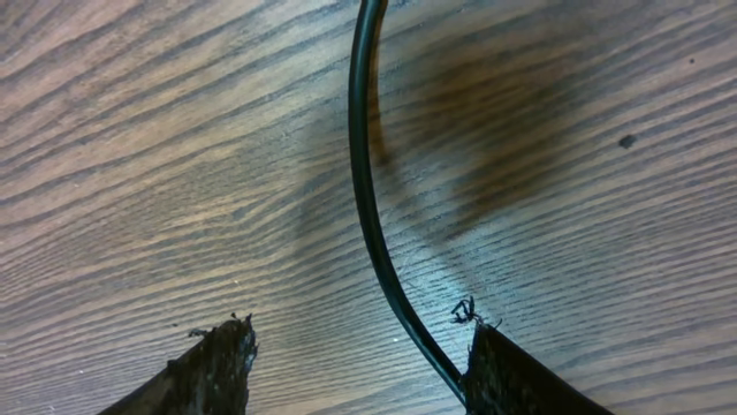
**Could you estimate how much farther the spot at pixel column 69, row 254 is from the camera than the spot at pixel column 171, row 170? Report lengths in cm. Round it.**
2 cm.

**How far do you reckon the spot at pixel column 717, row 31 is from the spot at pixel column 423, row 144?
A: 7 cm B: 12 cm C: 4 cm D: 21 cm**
A

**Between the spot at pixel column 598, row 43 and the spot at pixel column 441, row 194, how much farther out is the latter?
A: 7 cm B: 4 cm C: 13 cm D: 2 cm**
D

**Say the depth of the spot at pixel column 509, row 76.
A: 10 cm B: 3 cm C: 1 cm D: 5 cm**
A

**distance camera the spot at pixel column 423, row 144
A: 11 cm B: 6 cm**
A

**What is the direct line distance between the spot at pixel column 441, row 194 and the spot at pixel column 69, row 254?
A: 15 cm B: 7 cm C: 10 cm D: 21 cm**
A

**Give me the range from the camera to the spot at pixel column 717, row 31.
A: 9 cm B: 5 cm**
A

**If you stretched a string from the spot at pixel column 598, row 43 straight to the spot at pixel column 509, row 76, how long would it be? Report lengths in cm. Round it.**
2 cm.

